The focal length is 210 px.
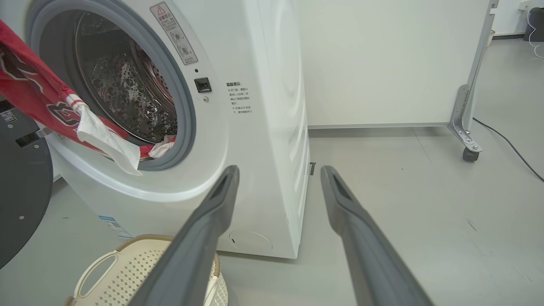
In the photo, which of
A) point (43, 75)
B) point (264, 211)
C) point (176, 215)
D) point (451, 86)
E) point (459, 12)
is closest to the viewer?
point (43, 75)

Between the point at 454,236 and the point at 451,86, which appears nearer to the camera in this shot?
the point at 454,236

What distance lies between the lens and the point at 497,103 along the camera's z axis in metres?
0.968

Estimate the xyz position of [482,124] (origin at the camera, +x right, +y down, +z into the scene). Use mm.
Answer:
(936, -184, 859)

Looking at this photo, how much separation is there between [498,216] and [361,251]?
0.750 meters

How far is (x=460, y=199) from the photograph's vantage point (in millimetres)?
585

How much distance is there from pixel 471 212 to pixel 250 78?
690 millimetres

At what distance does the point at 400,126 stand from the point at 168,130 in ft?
2.816

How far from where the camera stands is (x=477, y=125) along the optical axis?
0.852 metres

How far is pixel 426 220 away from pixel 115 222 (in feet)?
2.849

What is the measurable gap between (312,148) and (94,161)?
748 mm

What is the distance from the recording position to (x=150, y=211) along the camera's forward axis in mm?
500

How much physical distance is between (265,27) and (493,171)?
85.5 centimetres

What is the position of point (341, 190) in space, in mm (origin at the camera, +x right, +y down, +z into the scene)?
(34, 11, 96)

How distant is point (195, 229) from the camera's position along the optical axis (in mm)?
72

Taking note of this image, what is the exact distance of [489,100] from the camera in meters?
1.005

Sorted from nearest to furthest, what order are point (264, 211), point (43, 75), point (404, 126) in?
point (43, 75)
point (264, 211)
point (404, 126)

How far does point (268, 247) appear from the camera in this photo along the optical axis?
49.8cm

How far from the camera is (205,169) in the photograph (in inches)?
15.69

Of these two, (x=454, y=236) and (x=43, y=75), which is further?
(x=454, y=236)

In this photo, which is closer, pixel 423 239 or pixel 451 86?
pixel 423 239

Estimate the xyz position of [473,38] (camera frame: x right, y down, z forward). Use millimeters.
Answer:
(652, -407, 617)

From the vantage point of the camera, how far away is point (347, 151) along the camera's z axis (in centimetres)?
86.6
